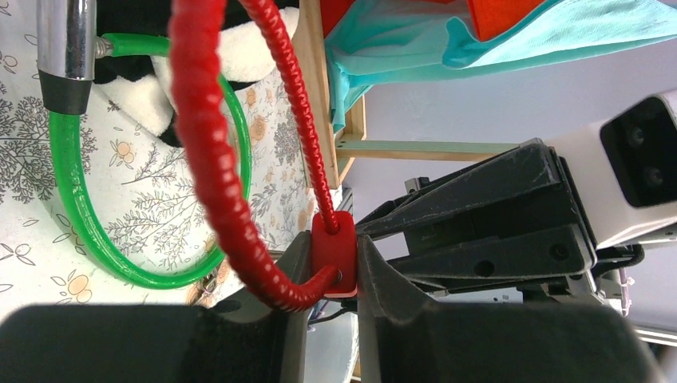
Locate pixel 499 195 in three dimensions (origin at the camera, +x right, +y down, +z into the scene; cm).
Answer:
(7.8, 0.0, 16.8)

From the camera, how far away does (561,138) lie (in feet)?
0.565

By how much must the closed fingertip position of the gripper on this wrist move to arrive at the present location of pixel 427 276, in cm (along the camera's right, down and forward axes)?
(4.6, 2.2, 2.2)

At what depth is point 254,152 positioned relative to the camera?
0.413 metres

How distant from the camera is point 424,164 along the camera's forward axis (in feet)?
2.654

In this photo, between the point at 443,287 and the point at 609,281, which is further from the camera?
the point at 609,281

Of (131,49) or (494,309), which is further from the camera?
(131,49)

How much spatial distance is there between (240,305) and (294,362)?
3.6 cm

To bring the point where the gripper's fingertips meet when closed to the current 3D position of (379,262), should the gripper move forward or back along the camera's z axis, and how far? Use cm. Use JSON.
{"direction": "back", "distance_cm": 4.4}

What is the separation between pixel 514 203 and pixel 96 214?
0.256 m

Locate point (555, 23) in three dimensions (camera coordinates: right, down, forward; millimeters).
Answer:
(162, -130, 256)

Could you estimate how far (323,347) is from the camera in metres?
0.736

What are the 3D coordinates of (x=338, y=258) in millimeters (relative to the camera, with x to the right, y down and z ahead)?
(0, 23, 128)

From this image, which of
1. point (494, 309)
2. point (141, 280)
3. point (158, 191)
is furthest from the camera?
point (158, 191)

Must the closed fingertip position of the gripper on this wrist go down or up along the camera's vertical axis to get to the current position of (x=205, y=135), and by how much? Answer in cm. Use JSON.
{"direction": "up", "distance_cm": 2.7}

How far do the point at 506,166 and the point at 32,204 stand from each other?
0.256 metres

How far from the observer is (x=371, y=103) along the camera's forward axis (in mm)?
775

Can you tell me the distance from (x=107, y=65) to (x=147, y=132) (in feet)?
0.207

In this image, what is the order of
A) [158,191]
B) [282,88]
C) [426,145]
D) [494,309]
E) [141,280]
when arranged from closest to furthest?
[494,309] < [141,280] < [158,191] < [282,88] < [426,145]

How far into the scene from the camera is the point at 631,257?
22.8 centimetres

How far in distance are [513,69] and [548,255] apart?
0.283 meters

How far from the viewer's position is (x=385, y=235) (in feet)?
0.583

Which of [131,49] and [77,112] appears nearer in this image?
[77,112]

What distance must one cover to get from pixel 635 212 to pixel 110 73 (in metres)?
0.295

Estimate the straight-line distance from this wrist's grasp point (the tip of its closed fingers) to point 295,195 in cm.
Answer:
39.9

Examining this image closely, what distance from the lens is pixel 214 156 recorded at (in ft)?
0.159

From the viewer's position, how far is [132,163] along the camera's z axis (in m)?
0.249
